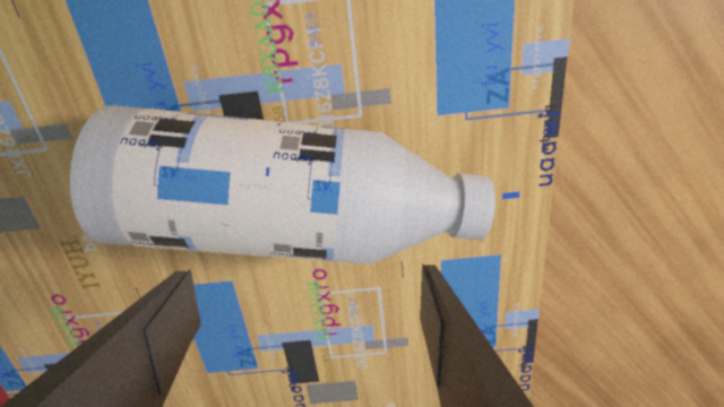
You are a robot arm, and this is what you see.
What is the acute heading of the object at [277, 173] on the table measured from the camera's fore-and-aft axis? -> Approx. 82 deg
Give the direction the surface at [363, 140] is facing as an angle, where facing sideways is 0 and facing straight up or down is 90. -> Approx. 13 deg
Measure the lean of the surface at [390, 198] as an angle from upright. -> Approx. 53 deg
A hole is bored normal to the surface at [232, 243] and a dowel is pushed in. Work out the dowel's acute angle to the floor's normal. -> Approx. 27 deg
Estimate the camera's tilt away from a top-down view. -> Approx. 26 deg
